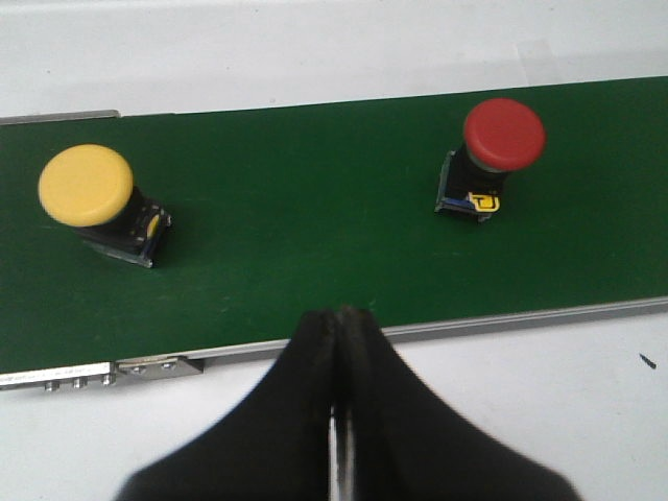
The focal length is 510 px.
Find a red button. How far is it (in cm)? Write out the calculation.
Location: (504, 130)
Opposite edges: (467, 116), (541, 153)
Span in pixels = sqrt((541 - 467)^2 + (153 - 116)^2) = 83 px
True span ≈ 3.8 cm
Depth = focal length * true span / span in pixels = 510 * 3.8 / 83 = 23.3 cm
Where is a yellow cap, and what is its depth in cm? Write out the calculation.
Location: (85, 188)
Opposite edges: (86, 144), (86, 225)
Span in pixels = 225 - 144 = 81 px
True span ≈ 3.7 cm
Depth = focal length * true span / span in pixels = 510 * 3.7 / 81 = 23.3 cm
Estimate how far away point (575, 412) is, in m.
0.337
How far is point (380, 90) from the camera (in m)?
0.416
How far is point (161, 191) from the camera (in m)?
0.301
